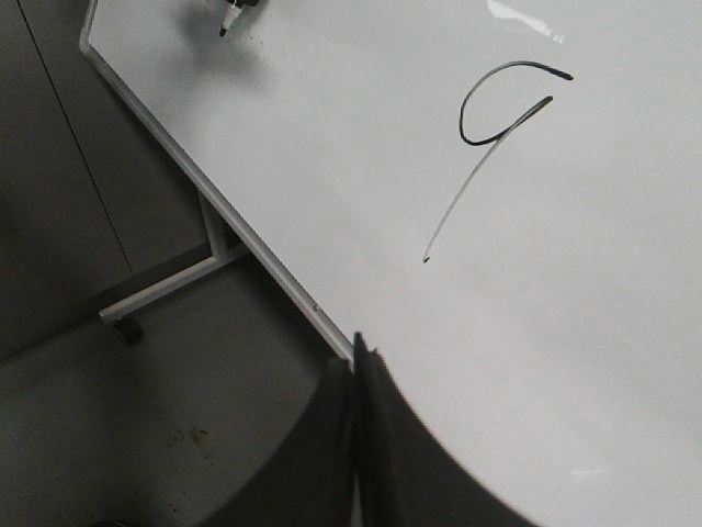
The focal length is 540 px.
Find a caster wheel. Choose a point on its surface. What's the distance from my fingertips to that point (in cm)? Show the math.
Where the fingertips would meet: at (361, 399), depth ≈ 11.7 cm
Caster wheel: at (127, 329), depth ≈ 129.2 cm
Ahead = object depth - fingertip depth = 129.2 - 11.7 = 117.5 cm
Right of the fingertips ≈ -52.5 cm
Down from the fingertips ≈ 15.6 cm
Straight-line distance = √(ahead² + right² + down²) = √(117.5² + (-52.5)² + 15.6²) = 129.6 cm
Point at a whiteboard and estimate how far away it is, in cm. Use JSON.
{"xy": [542, 340], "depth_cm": 34.9}
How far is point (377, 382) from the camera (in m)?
0.099
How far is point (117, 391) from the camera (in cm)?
121.1
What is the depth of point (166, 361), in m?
1.265
